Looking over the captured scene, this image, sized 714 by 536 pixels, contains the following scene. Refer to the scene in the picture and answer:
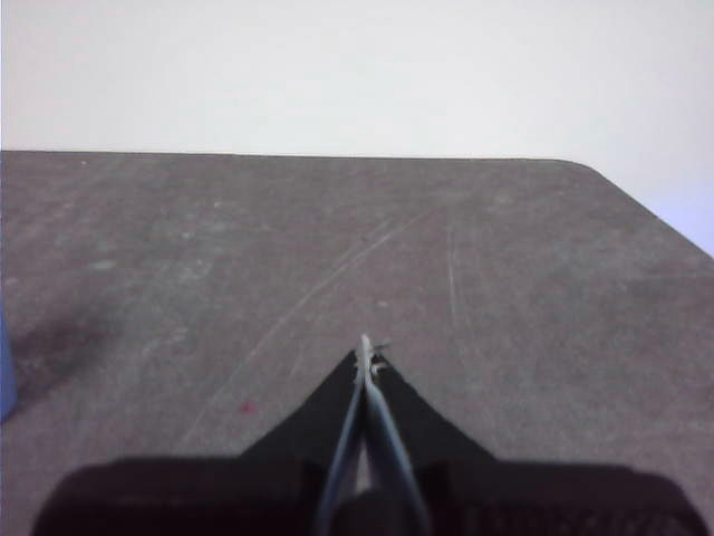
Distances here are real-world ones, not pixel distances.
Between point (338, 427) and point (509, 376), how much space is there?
30.1 centimetres

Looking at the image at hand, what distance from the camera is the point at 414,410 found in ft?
0.315

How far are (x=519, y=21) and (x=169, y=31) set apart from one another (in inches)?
18.36

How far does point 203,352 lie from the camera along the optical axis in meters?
0.371

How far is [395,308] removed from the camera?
43.1 centimetres

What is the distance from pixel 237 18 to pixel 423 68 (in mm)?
257

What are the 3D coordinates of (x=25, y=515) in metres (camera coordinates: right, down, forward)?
(-0.175, 0.128, 0.257)

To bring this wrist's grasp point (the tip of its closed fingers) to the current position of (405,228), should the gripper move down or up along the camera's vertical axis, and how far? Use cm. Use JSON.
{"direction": "up", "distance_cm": 6.9}

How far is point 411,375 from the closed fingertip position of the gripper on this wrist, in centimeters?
23.5

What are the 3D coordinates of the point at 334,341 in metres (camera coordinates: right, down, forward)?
(-0.025, 0.058, 0.390)

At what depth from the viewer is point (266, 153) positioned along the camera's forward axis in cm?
74.6

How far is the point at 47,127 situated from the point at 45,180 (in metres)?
0.123

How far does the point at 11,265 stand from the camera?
18.02 inches

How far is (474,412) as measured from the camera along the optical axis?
33.3cm

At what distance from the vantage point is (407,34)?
0.683m

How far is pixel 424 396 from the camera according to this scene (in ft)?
1.126

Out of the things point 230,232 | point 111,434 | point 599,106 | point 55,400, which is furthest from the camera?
point 599,106

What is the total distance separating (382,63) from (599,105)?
0.327m

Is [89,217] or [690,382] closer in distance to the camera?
[690,382]

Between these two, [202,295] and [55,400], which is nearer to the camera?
[55,400]

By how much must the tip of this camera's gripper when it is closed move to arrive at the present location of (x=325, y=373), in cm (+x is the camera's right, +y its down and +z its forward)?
(-2.9, 5.1, 22.4)

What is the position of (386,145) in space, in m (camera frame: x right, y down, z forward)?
(0.031, -0.181, 0.753)

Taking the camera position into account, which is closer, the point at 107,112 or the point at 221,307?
the point at 221,307

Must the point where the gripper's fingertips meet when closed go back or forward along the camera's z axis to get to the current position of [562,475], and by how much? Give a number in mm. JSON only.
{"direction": "back", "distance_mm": 77}

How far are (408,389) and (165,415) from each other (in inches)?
10.31

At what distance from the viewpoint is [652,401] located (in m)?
0.350

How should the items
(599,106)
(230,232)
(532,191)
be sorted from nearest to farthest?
(230,232), (532,191), (599,106)
